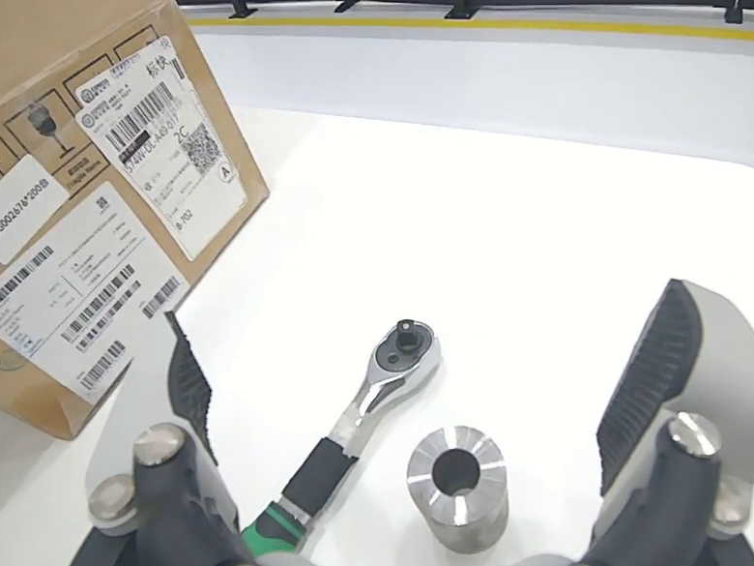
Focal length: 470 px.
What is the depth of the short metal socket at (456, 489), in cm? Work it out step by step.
Actual size ~ 3.7 cm
Opposite edges: (408, 492), (507, 487)
Size in pixels = sqrt((507 - 408)**2 + (492 - 487)**2) = 99 px
Depth = focal length * actual size / size in pixels = 470 * 3.7 / 99 = 17.6 cm
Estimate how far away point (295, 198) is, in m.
0.390
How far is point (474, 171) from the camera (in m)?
0.372
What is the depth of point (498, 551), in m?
0.203
